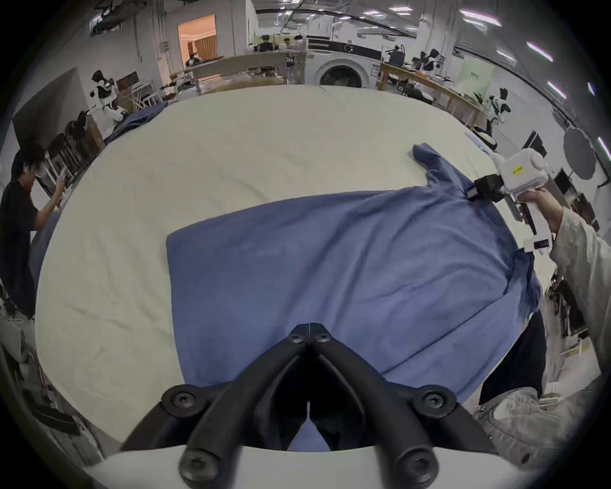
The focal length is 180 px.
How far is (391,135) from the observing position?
0.396m

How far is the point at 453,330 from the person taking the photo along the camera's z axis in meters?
0.170

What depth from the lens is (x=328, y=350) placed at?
0.244ft

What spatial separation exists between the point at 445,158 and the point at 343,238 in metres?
0.452

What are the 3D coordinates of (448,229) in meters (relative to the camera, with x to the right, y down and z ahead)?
(0.251, -0.027, 0.254)

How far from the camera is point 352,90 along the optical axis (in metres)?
0.639

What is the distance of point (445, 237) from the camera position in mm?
246

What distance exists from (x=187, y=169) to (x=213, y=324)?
10.89 inches

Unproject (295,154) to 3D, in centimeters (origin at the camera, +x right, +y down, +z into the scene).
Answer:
(-1.8, -16.7, 30.7)

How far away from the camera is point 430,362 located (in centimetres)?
15.2

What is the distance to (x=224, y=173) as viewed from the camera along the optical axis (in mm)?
269

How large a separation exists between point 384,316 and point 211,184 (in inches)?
12.07

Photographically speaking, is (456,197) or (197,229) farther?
(456,197)

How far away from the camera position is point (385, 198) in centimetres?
26.4

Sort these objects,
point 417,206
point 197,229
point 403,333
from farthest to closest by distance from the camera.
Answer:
point 417,206
point 197,229
point 403,333

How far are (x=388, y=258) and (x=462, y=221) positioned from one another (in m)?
0.215

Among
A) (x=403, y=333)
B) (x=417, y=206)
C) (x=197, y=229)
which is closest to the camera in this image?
(x=403, y=333)

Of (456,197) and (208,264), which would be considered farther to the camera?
(456,197)

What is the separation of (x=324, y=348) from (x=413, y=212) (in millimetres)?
268

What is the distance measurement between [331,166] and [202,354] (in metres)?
0.331

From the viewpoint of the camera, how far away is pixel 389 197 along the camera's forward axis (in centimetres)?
26.5

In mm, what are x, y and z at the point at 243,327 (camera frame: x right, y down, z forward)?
(-63, 83, 164)

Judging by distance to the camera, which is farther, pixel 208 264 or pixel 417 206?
pixel 417 206
